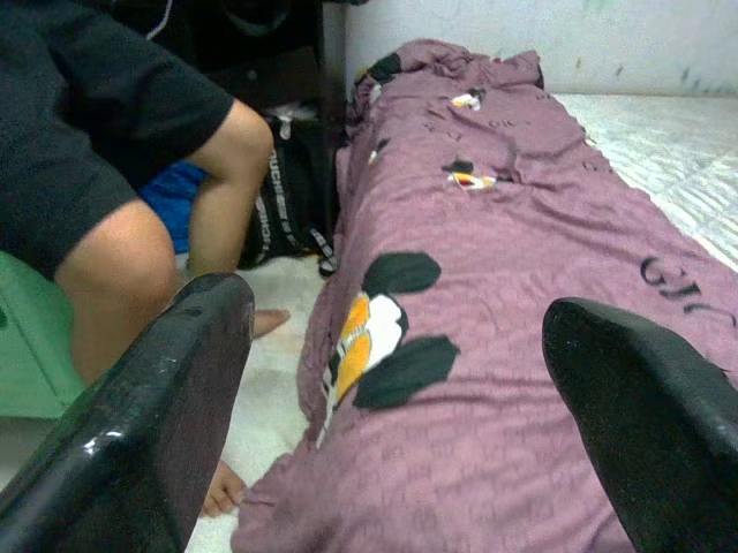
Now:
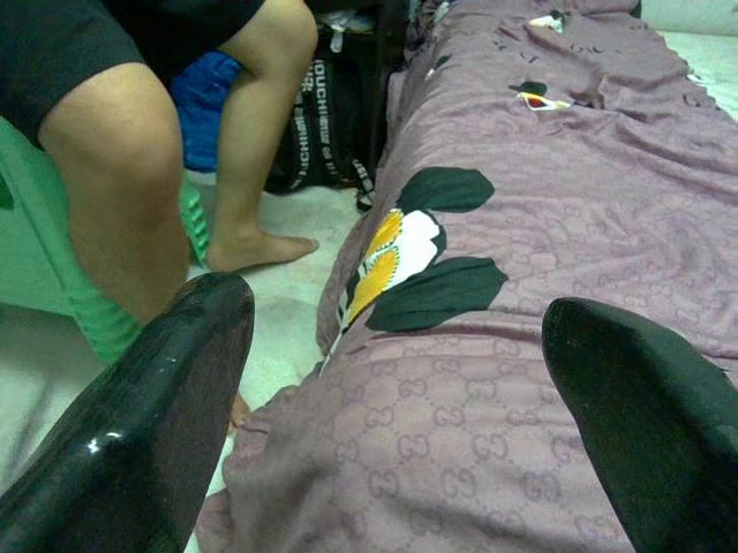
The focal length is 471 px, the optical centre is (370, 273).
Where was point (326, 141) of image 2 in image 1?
[285, 216]
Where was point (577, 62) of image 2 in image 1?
[495, 137]
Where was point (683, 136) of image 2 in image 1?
[585, 202]
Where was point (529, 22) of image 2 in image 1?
[452, 102]
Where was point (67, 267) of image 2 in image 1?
[61, 374]
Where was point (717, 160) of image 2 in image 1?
[611, 223]
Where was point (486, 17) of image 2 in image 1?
[414, 100]
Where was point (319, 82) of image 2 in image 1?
[273, 165]
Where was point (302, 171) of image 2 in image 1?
[265, 245]
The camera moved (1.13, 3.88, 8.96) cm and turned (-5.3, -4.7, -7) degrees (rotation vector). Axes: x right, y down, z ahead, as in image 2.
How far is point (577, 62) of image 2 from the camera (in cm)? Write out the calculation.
In image 1: (495, 137)
Lens distortion: small
Without the rotation = (495, 137) rotated by (5.3, 4.7, 7) degrees = (561, 104)
Parallax in y = 104 - 62 = 42 px
Pixels from centre = 104 - 273 = -169 px
Depth = (focal length * move down - pixels from centre * move ahead) / parallax = (471 * 3.88 - (-169) * 8.96) / 42 = (1827.48 - (-1514.24)) / 42 = 3341.72 / 42 = 79.6 cm
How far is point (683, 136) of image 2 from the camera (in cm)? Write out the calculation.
In image 1: (585, 202)
Lens distortion: small
Without the rotation = (585, 202) rotated by (5.3, 4.7, 7) degrees = (648, 184)
Parallax in y = 184 - 136 = 48 px
Pixels from centre = 184 - 273 = -89 px
Depth = (focal length * move down - pixels from centre * move ahead) / parallax = (471 * 3.88 - (-89) * 8.96) / 48 = (1827.48 - (-797.44)) / 48 = 2624.92 / 48 = 54.7 cm
